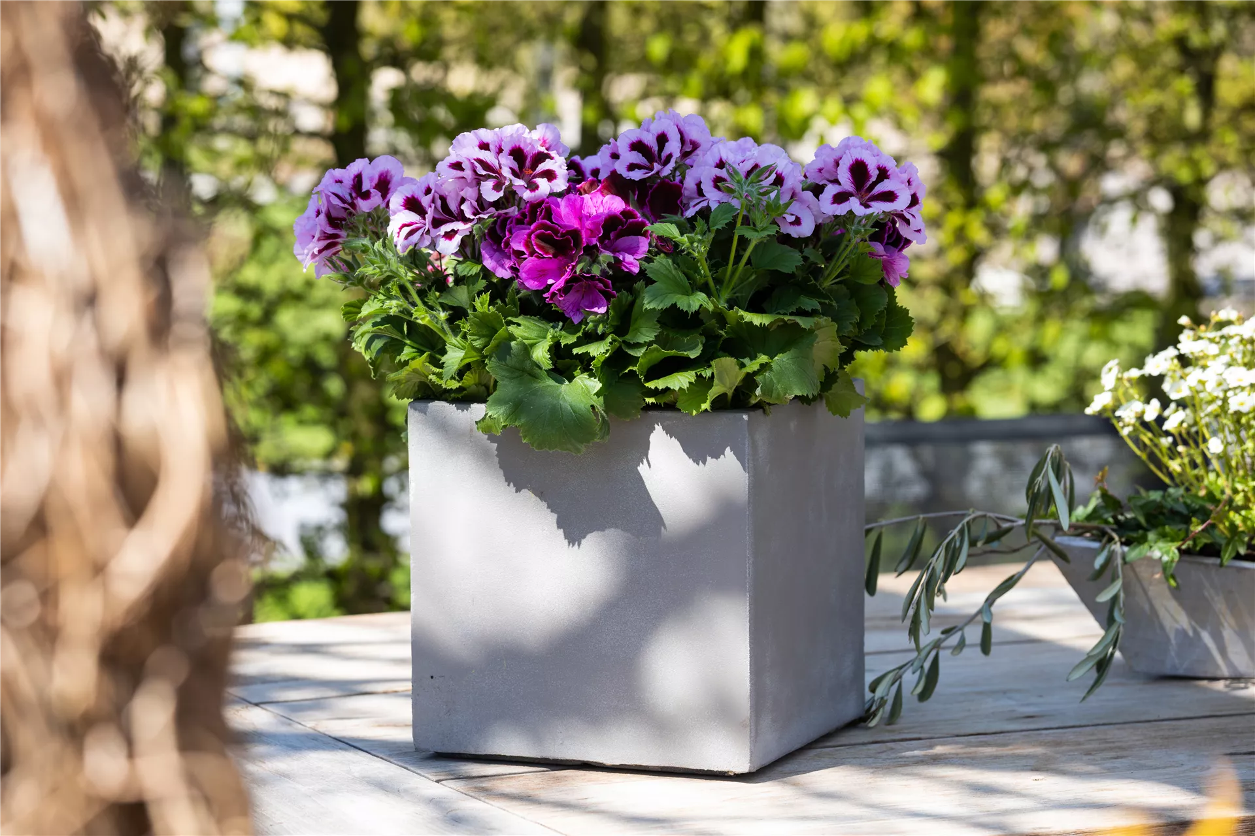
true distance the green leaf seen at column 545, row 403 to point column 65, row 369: 0.5 m.
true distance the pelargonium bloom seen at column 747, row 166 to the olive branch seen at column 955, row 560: 0.4 m.
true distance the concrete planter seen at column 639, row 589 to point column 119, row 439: 0.6 m.
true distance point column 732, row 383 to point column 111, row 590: 0.6 m.
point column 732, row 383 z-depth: 1.5 m.
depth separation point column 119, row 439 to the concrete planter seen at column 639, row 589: 0.5 m.
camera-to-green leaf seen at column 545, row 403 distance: 1.5 m.
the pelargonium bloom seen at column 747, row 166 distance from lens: 1.5 m.
